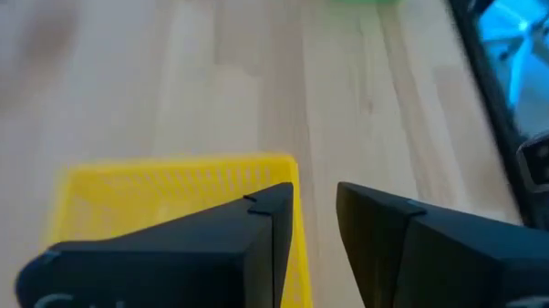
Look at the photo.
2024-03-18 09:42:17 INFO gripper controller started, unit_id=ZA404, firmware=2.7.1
Question: How far does the TCP still need to travel forward to reach the level of the yellow basket at (168, 203)? In inches, please. Roughly is fine.
Answer: 5

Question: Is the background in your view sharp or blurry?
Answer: The background is blurry, especially toward the left side.

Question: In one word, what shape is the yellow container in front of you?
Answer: Rectangular

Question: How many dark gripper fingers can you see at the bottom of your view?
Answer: Two

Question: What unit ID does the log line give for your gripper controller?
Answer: The log line gives the unit ID as ZA404.

